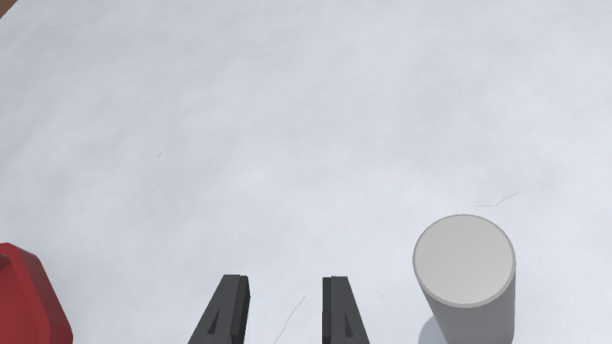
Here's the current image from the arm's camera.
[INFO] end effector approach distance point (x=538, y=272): 4.6 cm
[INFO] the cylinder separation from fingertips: 4.9 cm
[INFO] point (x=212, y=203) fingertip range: 13.8 cm
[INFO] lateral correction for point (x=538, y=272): Right: 9.6 cm
